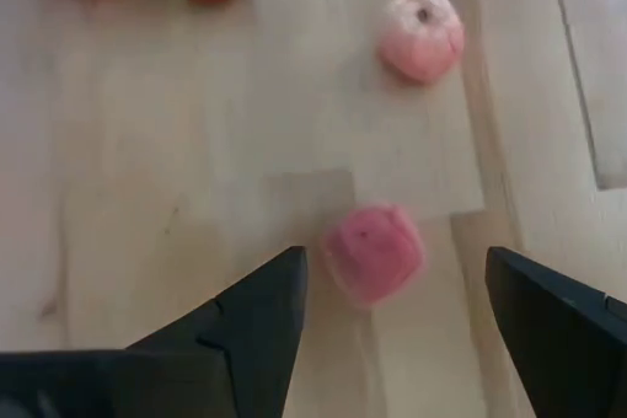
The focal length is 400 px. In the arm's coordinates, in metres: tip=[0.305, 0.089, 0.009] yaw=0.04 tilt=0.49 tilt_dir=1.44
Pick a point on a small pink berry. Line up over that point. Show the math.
Small pink berry: at (371, 255)
Where the gripper would land: (406, 265)
Gap right in the picture ≈ -0.010 m
Gap up in the picture ≈ 0.002 m
Picture right, in the arm's axes = (cos(yaw), sin(yaw)) = (cos(0.04), sin(0.04)) = (0.999, 0.040)
Picture up, in the arm's axes = (-sin(yaw), cos(yaw)) = (-0.040, 0.999)
Move = gap right × picture right + gap up × picture up = -0.010 × (0.999, 0.040) + 0.002 × (-0.040, 0.999) = (-0.010, 0.002) m
Target = tip + move = (0.305, 0.089) + (-0.010, 0.002) = (0.295, 0.091) m
Distance to move = √((-0.010)² + 0.002²) = 0.010 m
Lined up already (within 0.02 m)? 0.010 < 0.02, so yes
